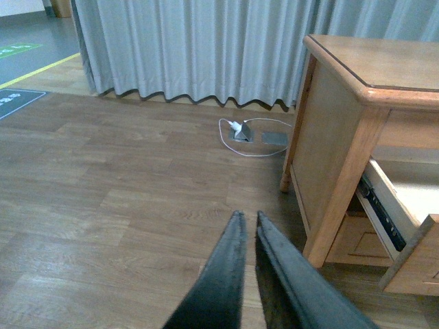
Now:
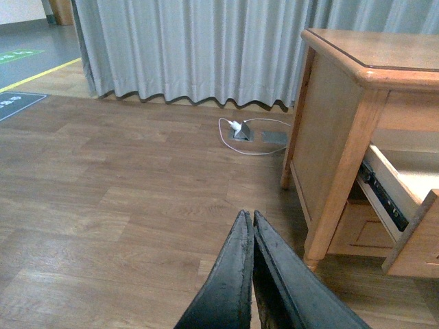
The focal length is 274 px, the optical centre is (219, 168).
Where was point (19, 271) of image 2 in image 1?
[21, 275]
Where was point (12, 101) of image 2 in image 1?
[11, 99]
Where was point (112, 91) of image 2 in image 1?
[112, 89]
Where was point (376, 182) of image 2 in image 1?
[375, 198]
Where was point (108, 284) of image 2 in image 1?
[108, 289]
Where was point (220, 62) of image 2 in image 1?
[221, 61]
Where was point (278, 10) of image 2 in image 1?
[279, 9]
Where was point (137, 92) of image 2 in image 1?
[137, 90]
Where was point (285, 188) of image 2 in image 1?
[284, 191]
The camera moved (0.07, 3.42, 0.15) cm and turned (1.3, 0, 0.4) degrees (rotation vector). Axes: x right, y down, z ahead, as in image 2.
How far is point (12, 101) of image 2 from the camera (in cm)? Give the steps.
In image 1: (11, 99)
Lens distortion: small
Corrected for the turn = (11, 99) rotated by (-1.3, 0, -0.4) degrees = (12, 107)
Parallax in y = 107 - 101 = 6 px, too small to triangulate
Depth by eye ~ 156.3 cm
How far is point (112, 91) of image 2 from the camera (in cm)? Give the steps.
In image 1: (112, 89)
Lens distortion: small
Corrected for the turn = (112, 89) rotated by (-1.3, 0, -0.4) degrees = (112, 96)
Parallax in y = 96 - 91 = 5 px, too small to triangulate
Depth by eye ~ 168.9 cm
